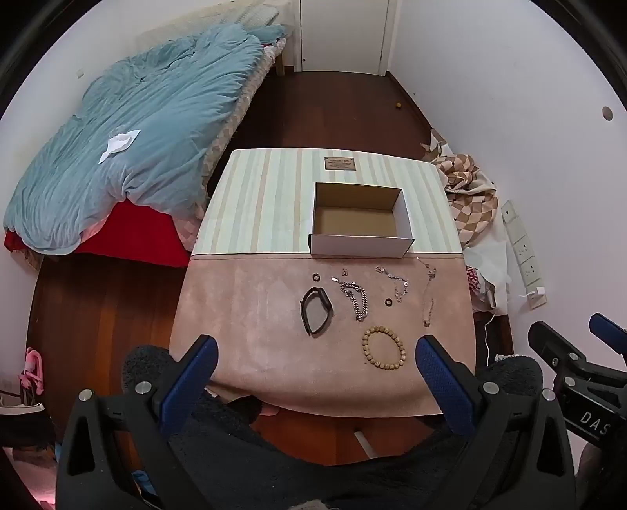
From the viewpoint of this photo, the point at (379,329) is 386 mm away.
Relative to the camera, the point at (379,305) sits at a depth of 408 mm.
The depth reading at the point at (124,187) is 395 mm.
